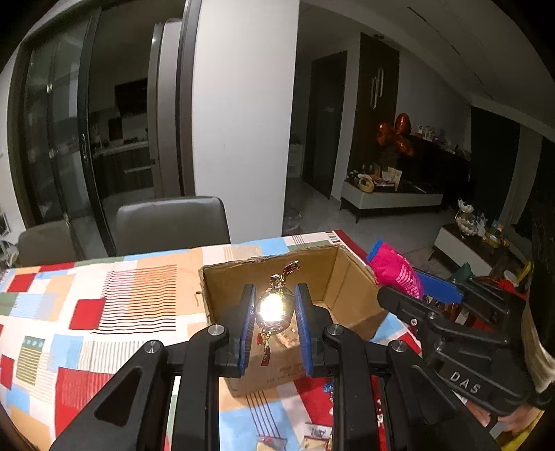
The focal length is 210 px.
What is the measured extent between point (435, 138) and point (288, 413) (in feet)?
12.374

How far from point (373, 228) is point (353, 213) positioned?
354 millimetres

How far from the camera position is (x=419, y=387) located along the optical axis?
0.142 feet

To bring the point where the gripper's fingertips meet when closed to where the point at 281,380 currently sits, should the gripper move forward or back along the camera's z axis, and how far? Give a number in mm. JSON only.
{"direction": "forward", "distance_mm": 123}

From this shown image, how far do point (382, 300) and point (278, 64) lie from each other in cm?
134.0

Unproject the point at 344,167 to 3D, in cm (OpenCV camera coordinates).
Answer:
(86.6, -84.7, 245.5)

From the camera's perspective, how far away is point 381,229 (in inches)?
89.40

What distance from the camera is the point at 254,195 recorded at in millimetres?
1387

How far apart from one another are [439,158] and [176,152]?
3668mm

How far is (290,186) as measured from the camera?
325.0 cm

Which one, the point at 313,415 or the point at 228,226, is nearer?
the point at 313,415

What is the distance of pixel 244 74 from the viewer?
94.3 cm

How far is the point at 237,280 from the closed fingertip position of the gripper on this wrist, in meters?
0.195

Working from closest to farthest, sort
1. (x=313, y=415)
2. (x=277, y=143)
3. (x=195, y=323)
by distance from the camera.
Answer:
1. (x=313, y=415)
2. (x=195, y=323)
3. (x=277, y=143)

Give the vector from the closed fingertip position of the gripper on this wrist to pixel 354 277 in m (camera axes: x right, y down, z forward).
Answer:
(0.130, 0.033, 0.199)

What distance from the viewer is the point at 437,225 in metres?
2.539

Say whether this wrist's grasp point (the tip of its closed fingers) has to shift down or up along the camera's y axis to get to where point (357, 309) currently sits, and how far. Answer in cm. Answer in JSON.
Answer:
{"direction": "down", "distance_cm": 9.0}

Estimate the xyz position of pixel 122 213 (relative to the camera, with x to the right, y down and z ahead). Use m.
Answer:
(-0.476, -0.069, 0.541)

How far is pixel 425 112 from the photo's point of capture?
219.8 cm

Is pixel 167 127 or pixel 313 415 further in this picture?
pixel 167 127

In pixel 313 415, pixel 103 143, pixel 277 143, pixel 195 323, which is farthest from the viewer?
pixel 103 143

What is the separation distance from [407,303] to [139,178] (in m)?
3.432

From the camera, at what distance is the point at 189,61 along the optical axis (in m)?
0.805

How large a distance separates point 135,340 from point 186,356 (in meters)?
0.373

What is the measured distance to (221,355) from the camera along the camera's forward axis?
69mm

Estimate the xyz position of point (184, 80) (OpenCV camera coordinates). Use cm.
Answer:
(-49.6, -84.9, 85.9)

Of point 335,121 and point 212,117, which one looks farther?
point 335,121
